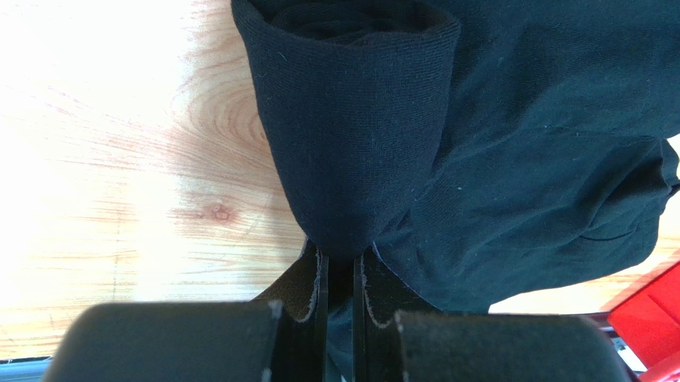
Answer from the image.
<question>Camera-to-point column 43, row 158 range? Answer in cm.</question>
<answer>~12.0 cm</answer>
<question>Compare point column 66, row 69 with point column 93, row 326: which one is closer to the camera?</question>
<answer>point column 93, row 326</answer>
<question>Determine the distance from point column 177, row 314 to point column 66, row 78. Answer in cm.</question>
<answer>~11.3 cm</answer>
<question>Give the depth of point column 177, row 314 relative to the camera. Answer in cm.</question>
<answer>~3.2 cm</answer>
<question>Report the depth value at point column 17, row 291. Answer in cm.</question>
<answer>~15.4 cm</answer>
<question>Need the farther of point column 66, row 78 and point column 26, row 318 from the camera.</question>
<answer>point column 26, row 318</answer>
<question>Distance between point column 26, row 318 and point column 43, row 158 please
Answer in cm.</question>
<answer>~9.9 cm</answer>
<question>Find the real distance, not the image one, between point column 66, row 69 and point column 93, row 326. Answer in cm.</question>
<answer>~10.9 cm</answer>
